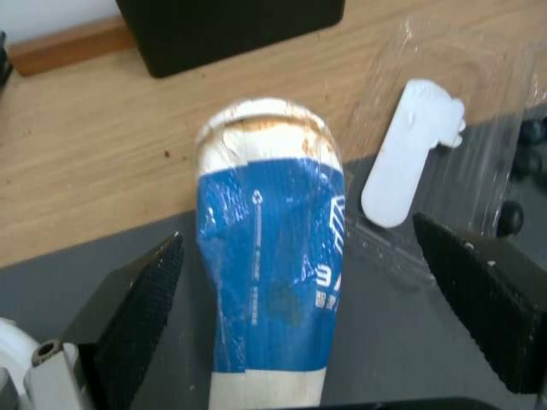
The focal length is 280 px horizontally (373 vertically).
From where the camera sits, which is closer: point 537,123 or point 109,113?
point 537,123

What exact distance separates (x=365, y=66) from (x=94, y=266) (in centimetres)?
28.5

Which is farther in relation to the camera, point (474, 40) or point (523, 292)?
point (474, 40)

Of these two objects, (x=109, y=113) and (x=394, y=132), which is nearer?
(x=394, y=132)

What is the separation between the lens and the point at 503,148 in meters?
0.217

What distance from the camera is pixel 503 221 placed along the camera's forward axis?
19.0 cm

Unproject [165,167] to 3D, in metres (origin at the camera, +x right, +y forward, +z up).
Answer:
(-0.099, 0.256, 0.028)

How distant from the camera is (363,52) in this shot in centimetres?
29.4

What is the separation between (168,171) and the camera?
0.833 feet

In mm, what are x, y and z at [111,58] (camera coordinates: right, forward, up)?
(-196, 334, 136)

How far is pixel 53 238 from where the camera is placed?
0.766 feet

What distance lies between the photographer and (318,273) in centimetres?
12.7

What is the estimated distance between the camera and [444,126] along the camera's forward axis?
0.228m

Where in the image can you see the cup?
(274, 251)

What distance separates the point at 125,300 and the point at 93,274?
0.167 meters

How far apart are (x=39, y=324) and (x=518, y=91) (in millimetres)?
420

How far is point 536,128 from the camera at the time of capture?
22.0 cm

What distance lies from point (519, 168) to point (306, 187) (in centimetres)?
18.5
